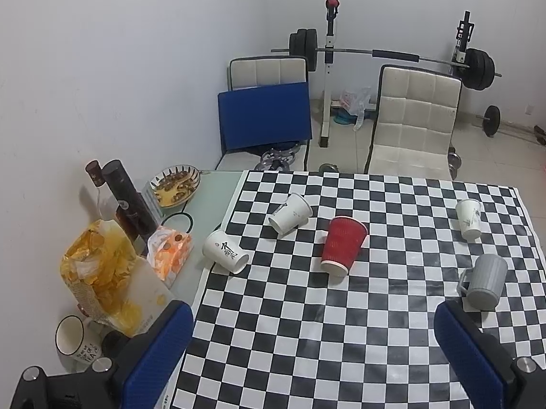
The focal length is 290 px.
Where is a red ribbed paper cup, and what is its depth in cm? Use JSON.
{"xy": [346, 237], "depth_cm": 61.8}
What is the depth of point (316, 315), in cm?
57.2
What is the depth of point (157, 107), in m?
0.810
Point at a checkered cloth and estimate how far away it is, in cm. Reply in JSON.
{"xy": [295, 356], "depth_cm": 51.4}
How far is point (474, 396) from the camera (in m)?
0.077
